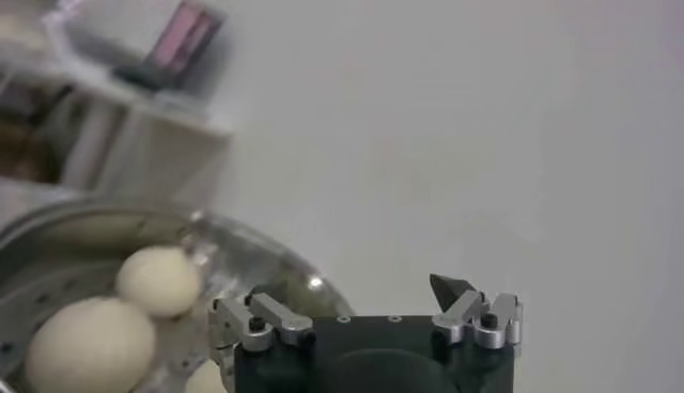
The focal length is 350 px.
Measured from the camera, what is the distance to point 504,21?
562 mm

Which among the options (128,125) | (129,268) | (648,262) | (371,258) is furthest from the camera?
(128,125)

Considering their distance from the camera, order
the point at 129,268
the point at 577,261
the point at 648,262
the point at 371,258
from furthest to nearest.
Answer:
the point at 371,258 > the point at 577,261 > the point at 648,262 > the point at 129,268

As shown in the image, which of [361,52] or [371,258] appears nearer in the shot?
[371,258]

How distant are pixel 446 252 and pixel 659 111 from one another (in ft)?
1.027

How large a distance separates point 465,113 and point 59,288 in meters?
0.564

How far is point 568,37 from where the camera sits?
1.636ft

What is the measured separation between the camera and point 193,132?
3.490 feet

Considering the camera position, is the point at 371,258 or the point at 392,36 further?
the point at 392,36

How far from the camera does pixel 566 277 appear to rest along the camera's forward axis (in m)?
0.438

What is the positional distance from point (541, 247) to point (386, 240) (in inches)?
9.32

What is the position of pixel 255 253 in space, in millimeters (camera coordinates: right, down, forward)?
(-106, 60, 420)

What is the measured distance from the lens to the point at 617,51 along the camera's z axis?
0.457 meters

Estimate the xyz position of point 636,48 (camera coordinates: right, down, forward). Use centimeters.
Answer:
(37.2, -19.7, 44.5)

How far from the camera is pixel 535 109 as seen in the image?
0.506m

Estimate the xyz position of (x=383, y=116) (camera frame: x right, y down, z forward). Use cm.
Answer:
(7.3, -16.3, 66.6)

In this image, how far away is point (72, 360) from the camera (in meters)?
0.223

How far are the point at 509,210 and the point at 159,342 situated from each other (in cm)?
45.4

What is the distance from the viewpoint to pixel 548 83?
1.646ft

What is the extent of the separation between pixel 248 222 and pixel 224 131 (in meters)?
0.263

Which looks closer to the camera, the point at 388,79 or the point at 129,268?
the point at 129,268

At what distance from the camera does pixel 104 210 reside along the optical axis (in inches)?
12.59

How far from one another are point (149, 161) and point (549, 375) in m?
1.262
